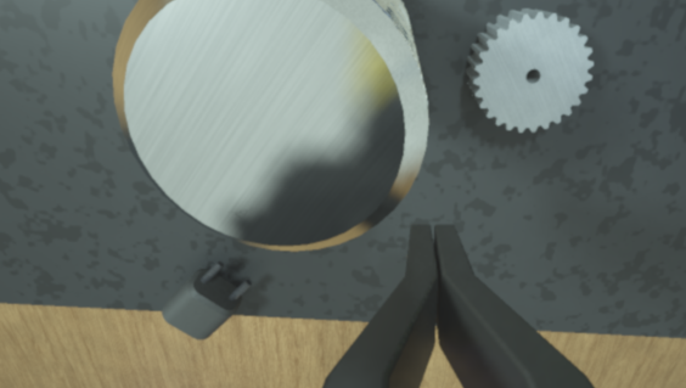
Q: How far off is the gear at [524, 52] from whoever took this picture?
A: 15.6 cm
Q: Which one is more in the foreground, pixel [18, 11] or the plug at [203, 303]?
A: pixel [18, 11]
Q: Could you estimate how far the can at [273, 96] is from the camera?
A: 6.6 cm
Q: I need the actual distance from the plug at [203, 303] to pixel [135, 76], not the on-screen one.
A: 19.9 cm
